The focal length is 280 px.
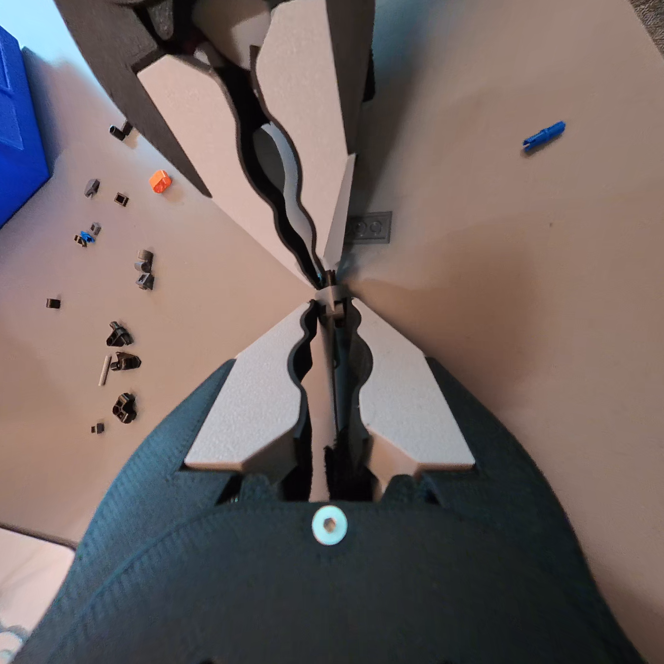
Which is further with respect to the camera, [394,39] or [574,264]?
[394,39]

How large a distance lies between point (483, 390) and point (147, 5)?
178 millimetres

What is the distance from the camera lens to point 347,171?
0.109 m

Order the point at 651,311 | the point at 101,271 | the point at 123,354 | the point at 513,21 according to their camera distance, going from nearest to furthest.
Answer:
the point at 651,311, the point at 513,21, the point at 123,354, the point at 101,271

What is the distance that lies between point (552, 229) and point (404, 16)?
144mm

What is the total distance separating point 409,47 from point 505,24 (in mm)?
46

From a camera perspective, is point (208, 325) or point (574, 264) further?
point (208, 325)

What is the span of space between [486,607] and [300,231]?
16.4 centimetres

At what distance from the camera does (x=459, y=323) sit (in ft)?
0.441

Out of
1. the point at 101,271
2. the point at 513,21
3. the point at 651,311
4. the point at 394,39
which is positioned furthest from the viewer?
the point at 101,271

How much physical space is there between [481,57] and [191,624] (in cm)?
22.5

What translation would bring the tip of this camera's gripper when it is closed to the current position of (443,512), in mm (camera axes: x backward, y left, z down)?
(101, -20, 48)

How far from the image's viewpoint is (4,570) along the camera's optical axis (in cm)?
23.8

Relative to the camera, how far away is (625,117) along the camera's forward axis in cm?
11.7

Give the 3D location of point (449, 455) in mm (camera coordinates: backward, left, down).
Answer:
(-65, -27, 29)

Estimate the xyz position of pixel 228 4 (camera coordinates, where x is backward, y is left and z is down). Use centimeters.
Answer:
(-8.9, 3.3, -10.4)

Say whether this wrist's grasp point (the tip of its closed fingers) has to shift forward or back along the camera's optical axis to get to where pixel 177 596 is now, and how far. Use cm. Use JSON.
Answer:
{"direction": "back", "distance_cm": 11.0}

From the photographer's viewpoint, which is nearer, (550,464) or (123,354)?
(550,464)

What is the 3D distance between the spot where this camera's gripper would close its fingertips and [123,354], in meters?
0.168

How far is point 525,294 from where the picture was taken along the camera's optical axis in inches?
4.96

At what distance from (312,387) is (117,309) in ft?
0.578

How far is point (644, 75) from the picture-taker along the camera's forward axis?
116mm

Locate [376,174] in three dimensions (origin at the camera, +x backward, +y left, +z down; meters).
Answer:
(-0.154, -0.025, -0.087)

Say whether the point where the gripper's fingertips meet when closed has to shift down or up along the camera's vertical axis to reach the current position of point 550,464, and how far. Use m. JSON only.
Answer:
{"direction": "down", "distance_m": 0.072}

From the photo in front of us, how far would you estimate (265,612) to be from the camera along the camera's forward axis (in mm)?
40

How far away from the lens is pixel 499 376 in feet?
0.417

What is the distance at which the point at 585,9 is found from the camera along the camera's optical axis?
12.5cm
